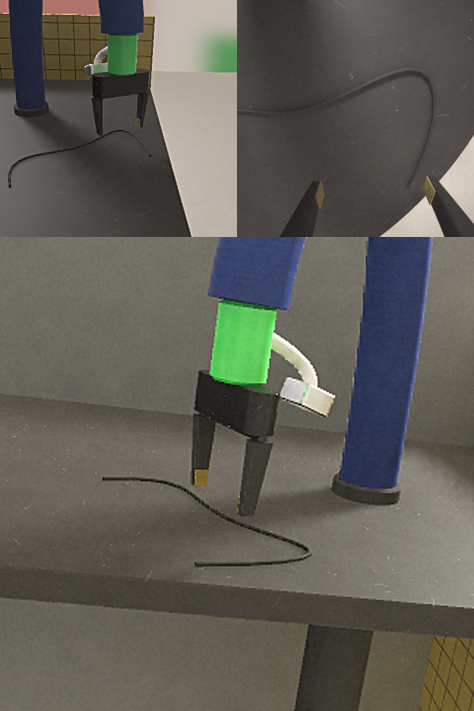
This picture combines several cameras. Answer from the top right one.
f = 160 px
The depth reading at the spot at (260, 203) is 20.0 cm.
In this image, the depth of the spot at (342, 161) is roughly 16.0 cm.
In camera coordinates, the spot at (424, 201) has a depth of 141.3 cm.
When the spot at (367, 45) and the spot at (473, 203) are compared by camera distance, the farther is the spot at (473, 203).
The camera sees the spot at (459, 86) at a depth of 12.7 cm.
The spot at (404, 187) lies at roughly 17.0 cm from the camera.
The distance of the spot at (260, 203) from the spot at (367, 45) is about 27.6 cm.
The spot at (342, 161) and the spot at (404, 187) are 8.3 cm apart.
